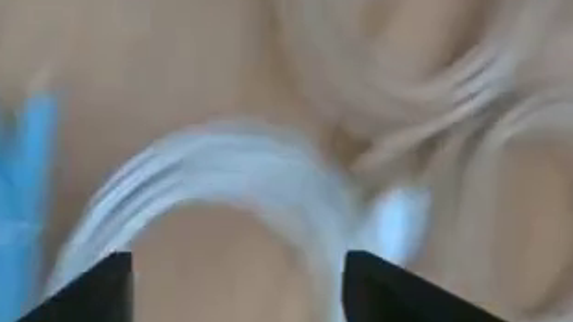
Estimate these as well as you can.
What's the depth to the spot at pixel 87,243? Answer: 20.3 cm
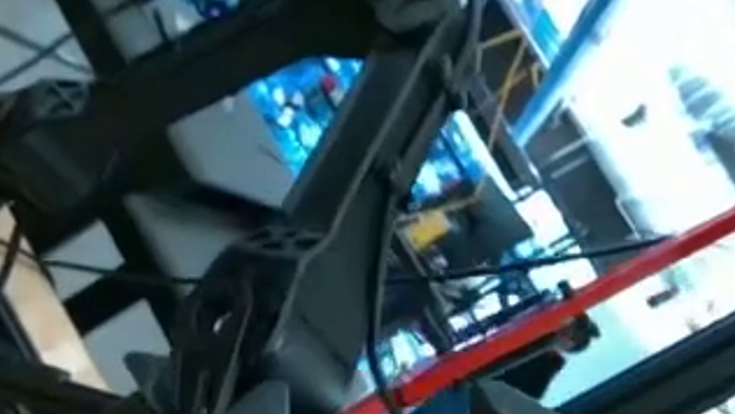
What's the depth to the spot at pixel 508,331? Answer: 45.3 cm
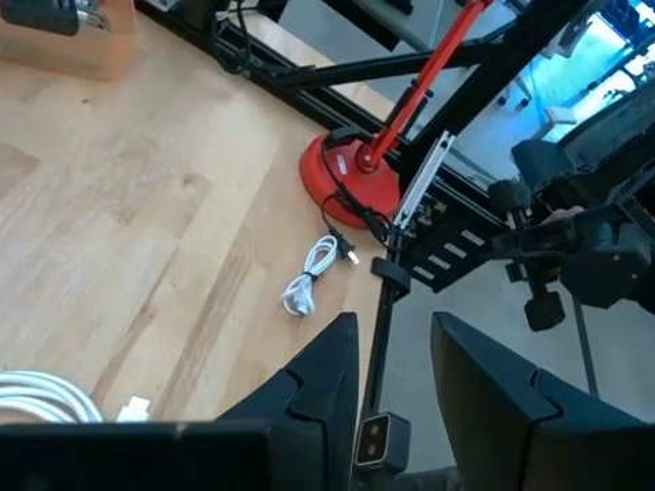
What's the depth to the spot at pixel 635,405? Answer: 226.3 cm
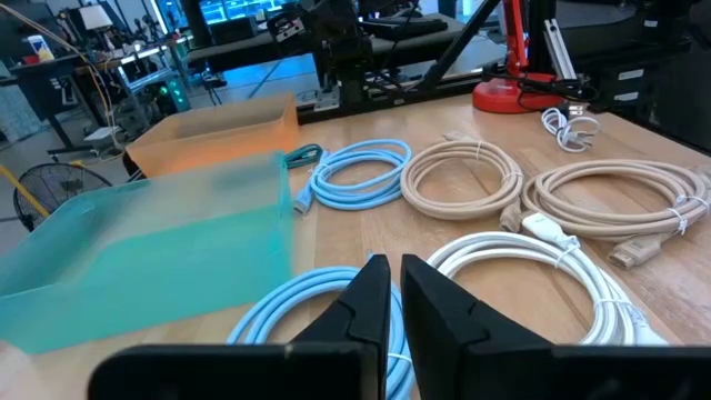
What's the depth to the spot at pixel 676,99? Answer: 80.1 cm
